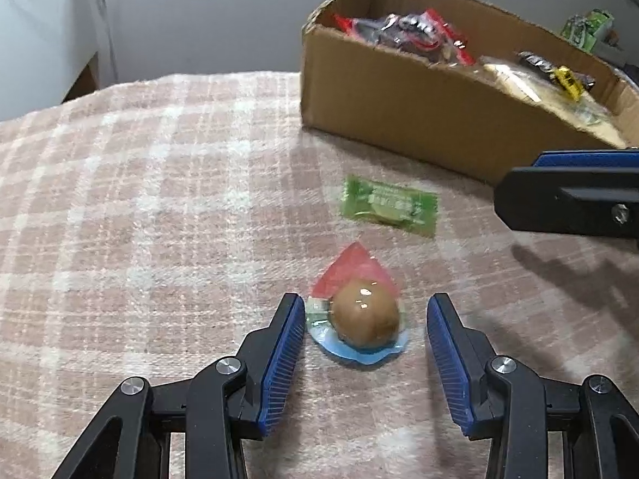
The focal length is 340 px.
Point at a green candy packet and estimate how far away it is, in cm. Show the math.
Position in the image: (407, 208)
Edge pixels: (343, 195), (436, 216)
Span in the image = √((436 − 343)² + (216 − 195)²) = 95 px
True span ≈ 4.7 cm
Distance from the camera = focal length × true span ÷ span in the image = 340 × 4.7 ÷ 95 = 16.8 cm
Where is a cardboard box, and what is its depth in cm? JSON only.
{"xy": [386, 98], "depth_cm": 15.8}
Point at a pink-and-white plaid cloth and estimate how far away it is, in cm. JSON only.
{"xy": [116, 233], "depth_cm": 12.8}
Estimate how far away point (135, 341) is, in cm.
10.4
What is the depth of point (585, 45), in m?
0.643
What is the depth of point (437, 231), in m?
0.164
